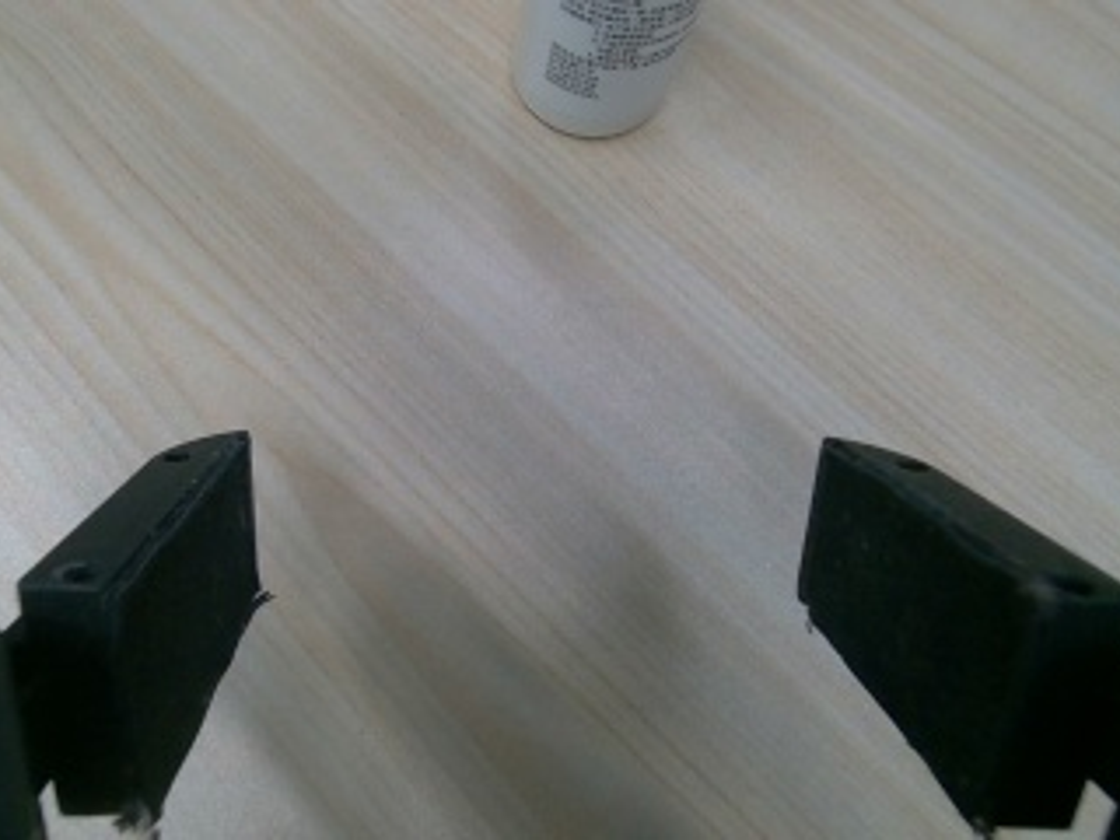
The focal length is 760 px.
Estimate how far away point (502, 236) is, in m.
0.14
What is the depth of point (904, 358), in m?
0.14
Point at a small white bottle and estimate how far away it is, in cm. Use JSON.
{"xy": [596, 43], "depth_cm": 12.4}
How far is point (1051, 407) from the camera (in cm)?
13.8
